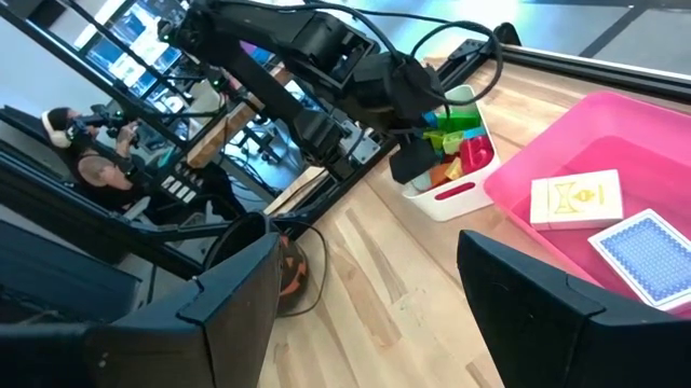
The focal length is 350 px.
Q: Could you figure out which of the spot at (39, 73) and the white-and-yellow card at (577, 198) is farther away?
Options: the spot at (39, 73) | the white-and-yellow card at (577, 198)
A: the spot at (39, 73)
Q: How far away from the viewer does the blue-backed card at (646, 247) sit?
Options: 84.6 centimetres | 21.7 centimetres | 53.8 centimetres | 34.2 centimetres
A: 34.2 centimetres
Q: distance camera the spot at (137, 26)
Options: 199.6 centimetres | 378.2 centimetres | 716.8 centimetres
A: 378.2 centimetres
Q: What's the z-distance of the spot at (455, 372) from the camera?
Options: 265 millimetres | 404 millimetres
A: 404 millimetres
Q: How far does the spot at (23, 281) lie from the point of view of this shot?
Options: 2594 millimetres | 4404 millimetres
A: 2594 millimetres
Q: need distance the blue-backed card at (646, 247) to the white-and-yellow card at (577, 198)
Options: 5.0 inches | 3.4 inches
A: 3.4 inches
